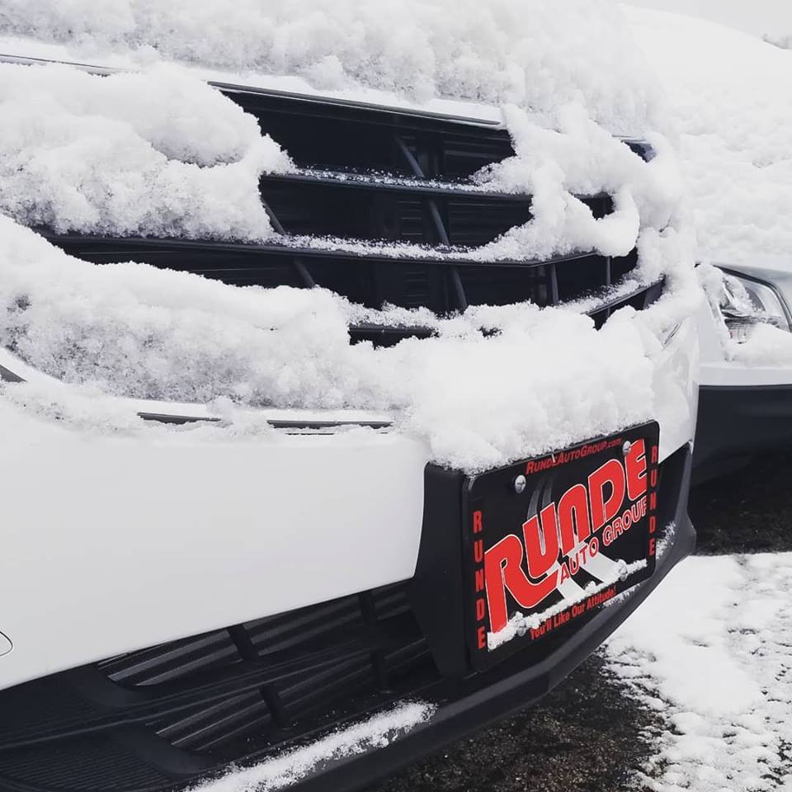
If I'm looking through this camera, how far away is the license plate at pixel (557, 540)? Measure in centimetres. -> 123.3 cm.
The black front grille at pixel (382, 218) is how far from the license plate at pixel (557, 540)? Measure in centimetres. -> 33.1 cm.
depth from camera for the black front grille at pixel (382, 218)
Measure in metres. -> 1.215 m.
